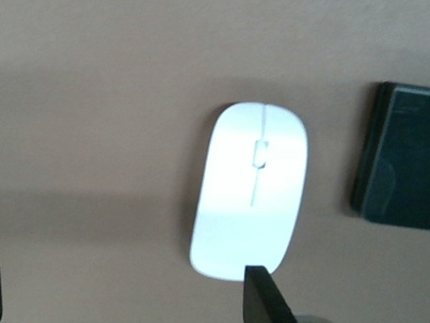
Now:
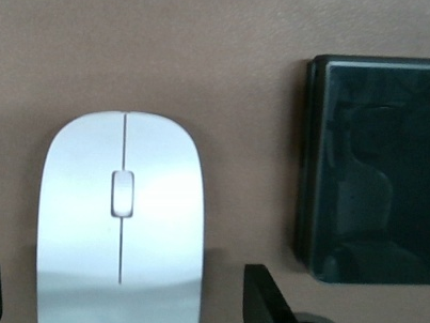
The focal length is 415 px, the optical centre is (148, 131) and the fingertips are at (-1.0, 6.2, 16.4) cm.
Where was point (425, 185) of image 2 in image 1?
out of view
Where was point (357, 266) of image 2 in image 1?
[391, 214]
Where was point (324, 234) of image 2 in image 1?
[374, 192]
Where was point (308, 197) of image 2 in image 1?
[367, 168]
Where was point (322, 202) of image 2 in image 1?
[376, 172]
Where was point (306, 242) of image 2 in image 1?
[361, 196]
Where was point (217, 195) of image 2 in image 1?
[310, 161]
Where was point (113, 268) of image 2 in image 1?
[248, 196]
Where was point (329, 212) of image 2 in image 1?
[379, 179]
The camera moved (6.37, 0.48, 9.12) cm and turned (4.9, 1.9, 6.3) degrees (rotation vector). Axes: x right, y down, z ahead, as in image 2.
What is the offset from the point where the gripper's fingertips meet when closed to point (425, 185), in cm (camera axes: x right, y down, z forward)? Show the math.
In image 1: out of view, so can't triangulate
Depth by eye ~ 14.7 cm
Right of the camera = (x - centre x) * depth / focal length = (425 - 148) * 14.7 / 415 = 9.8 cm
Down from the camera = (y - centre y) * depth / focal length = (185 - 131) * 14.7 / 415 = 1.9 cm
From the fingertips = (right, down, depth) - fingertips = (9.8, 1.9, 14.7) - (-1.0, 6.2, 16.4) = (10.8, -4.3, -1.7) cm
If I closed now, would that point be between the fingertips? no
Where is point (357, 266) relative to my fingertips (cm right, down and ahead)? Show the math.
In image 1: (391, 214)
Lens distortion: small
Without the rotation = (391, 214) rotated by (-4.9, -1.9, -6.3) degrees = (387, 223)
Disparity in y = 223 - 266 = -43 px
Pixels from centre = 223 - 131 = 92 px
Depth = (focal length * move down - pixels from centre * move ahead) / disparity = (415 * 0.48 - 92 * 9.12) / (-43) = (199.2 - 839.04) / (-43) = -639.84 / (-43) = 14.9 cm
Right of the camera = (x - centre x) * depth / focal length = (357 - 148) * 14.9 / 415 = 7.5 cm
Down from the camera = (y - centre y) * depth / focal length = (266 - 131) * 14.9 / 415 = 4.8 cm
From the fingertips = (right, down, depth) - fingertips = (7.5, 4.8, 14.9) - (-1.0, 6.2, 16.4) = (8.5, -1.4, -1.5) cm
If I closed now, would that point be between the fingertips? no
